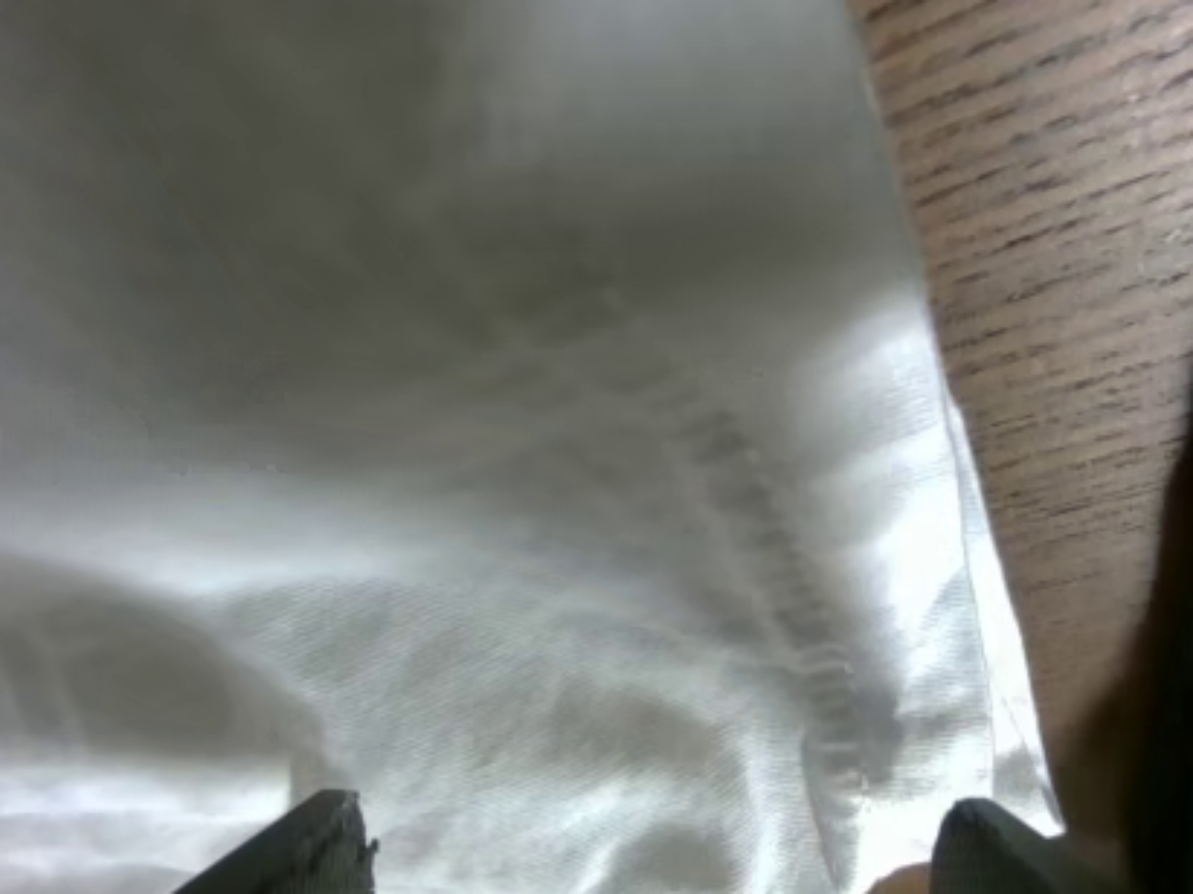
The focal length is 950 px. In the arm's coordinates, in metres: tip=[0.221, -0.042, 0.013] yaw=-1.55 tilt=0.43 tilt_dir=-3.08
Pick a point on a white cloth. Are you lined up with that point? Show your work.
White cloth: at (346, 431)
Going straight down, the gripper lands at: (646, 658)
Error right in the picture ≈ -0.025 m
Error up in the picture ≈ 0.036 m
Picture right, in the arm's axes = (cos(yaw), sin(yaw)) = (cos(-1.55), sin(-1.55)) = (0.021, -1.000)
Picture up, in the arm's axes = (-sin(yaw), cos(yaw)) = (1.000, 0.021)
Move = error right × picture right + error up × picture up = -0.025 × (0.021, -1.000) + 0.036 × (1.000, 0.021) = (0.035, 0.026) m
New position = tip + move = (0.221, -0.042) + (0.035, 0.026) = (0.256, -0.016) m
Length of the move = √(0.035² + 0.026²) = 0.044 m
Lined up (within 0.02 m)? 0.044 ≥ 0.02, so no
